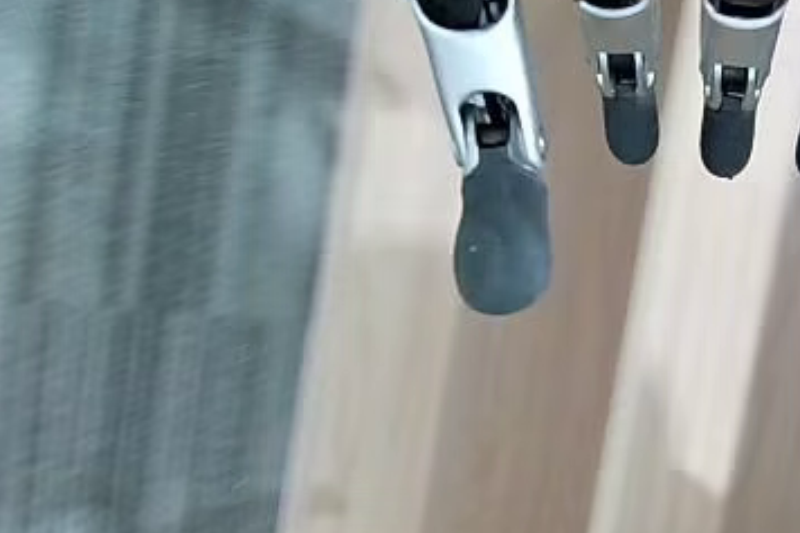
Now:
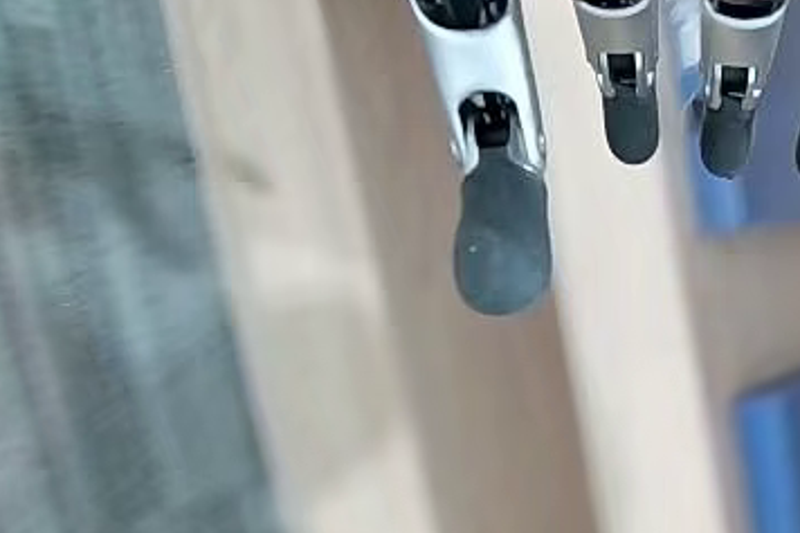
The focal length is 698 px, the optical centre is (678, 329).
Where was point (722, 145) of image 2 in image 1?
on the gripper
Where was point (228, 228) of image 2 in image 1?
[359, 75]
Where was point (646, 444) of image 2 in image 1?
[670, 391]
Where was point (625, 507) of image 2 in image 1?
[625, 447]
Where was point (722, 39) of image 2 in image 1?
on the gripper
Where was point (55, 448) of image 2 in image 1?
[126, 216]
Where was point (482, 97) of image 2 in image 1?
on the gripper
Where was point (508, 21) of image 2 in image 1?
on the gripper
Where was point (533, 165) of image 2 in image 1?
on the gripper
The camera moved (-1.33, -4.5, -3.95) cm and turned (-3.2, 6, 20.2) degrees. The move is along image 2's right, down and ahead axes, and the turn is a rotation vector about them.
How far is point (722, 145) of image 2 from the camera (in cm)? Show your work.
Same point in image 1: it moves with the camera, so can't triangulate
Depth ≈ 17.3 cm
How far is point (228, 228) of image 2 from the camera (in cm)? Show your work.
Same point in image 1: (359, 75)
Lens distortion: small
Corrected for the turn = (359, 75) rotated by (3.2, -6, -20.2) degrees = (177, 164)
Shift in y = 164 - 228 = -64 px
Pixels from centre = 164 - 329 = -165 px
Depth = (focal length × move down - pixels from centre × move ahead) / shift = (698 × (-4.5) - (-165) × (-3.95)) / (-64) = (-3141 - 651.75) / (-64) = -3792.75 / (-64) = 59.3 cm
